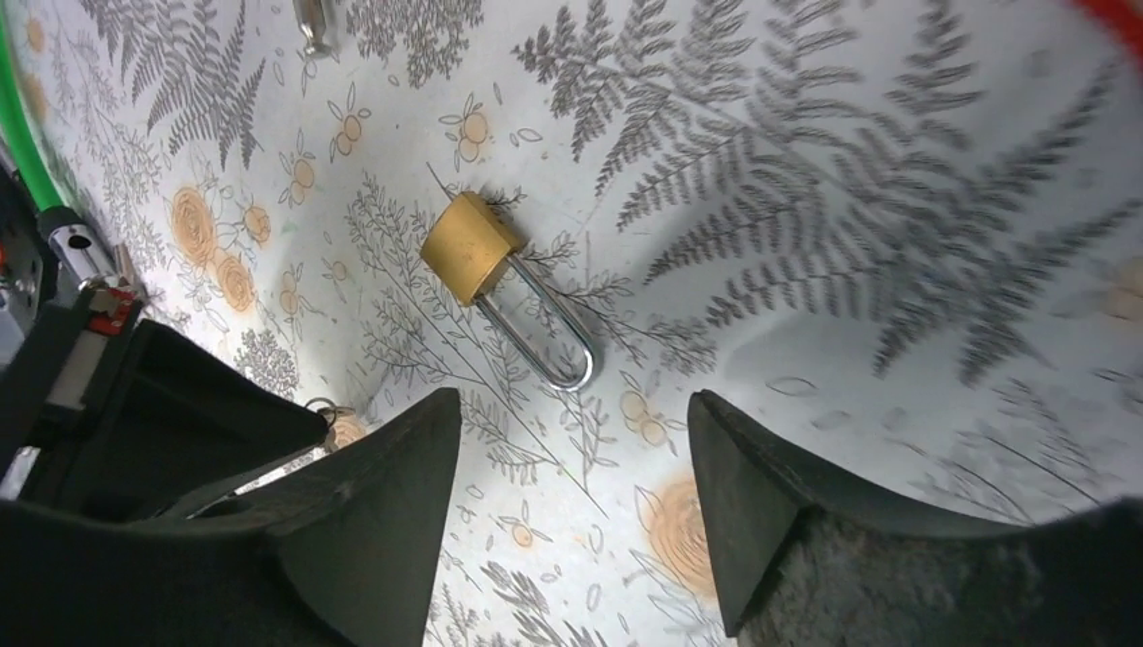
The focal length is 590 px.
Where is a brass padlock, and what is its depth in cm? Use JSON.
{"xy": [469, 248], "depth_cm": 19.3}
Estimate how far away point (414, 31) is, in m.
0.198
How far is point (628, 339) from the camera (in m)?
0.182
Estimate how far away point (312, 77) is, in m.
0.228
